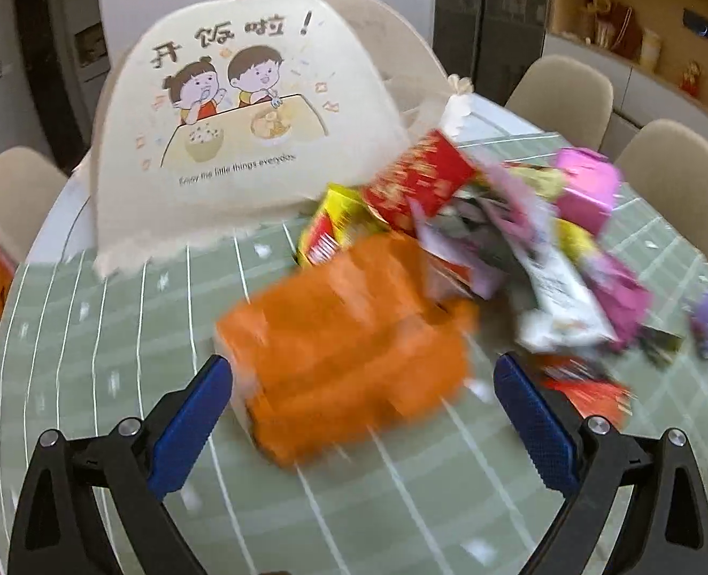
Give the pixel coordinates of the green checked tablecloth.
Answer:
[98,335]

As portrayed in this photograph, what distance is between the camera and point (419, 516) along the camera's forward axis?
149mm

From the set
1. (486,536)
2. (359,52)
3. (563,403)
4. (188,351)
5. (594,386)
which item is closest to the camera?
(563,403)

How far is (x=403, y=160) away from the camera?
0.243 m

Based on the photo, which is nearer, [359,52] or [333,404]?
[333,404]

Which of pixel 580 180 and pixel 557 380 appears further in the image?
pixel 580 180

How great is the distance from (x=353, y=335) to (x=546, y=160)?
1.399 feet

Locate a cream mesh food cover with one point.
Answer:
(237, 126)

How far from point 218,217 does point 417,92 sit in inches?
16.54

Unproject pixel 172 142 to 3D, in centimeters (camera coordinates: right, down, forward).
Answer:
(-17.2, -13.4, 25.3)

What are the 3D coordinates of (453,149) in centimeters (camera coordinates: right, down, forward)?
(7.5, -10.4, 22.4)

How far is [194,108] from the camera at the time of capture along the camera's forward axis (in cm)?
24.8

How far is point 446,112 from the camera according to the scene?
47.5cm

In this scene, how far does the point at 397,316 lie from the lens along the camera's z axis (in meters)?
0.191

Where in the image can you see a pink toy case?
(587, 191)

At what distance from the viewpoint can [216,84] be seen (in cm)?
24.5

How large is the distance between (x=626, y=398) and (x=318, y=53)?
388 mm

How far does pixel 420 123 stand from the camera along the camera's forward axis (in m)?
0.429

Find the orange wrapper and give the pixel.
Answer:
(349, 351)

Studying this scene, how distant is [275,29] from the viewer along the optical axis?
243 millimetres

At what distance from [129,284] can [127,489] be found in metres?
0.288
